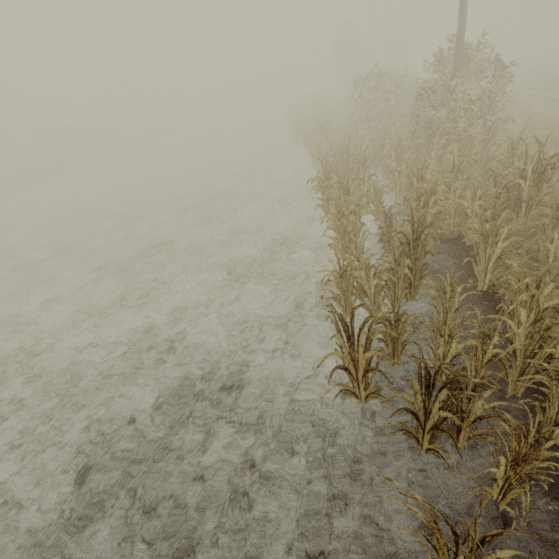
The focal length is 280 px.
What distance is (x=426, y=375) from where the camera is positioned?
2629 mm

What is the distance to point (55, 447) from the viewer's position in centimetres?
456

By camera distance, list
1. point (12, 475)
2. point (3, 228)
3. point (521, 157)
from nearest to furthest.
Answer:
point (12, 475)
point (521, 157)
point (3, 228)

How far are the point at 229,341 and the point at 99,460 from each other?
8.82 ft

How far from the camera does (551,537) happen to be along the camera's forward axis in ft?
8.68

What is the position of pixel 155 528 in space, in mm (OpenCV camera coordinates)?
(-1503, 3032, 3398)

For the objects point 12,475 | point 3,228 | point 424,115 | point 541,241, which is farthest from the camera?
point 3,228

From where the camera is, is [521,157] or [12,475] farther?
[521,157]

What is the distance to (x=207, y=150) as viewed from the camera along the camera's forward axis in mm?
28344

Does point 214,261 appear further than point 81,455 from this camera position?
Yes

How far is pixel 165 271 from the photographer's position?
8.74 metres

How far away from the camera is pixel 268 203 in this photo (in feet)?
39.2

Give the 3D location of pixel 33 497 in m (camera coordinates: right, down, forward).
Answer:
(-3.52, 3.12, 4.00)

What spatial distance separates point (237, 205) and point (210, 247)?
372cm

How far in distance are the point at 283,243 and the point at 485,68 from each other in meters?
10.7

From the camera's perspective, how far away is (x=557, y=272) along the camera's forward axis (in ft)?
15.8

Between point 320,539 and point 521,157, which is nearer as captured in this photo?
point 320,539

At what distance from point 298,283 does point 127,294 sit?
16.3 ft

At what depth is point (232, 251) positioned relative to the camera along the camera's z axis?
8.90 meters

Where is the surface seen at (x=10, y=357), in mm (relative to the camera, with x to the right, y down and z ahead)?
(-6494, 1890, 6758)

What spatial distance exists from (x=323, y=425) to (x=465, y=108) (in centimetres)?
1165

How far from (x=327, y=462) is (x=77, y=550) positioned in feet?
10.5
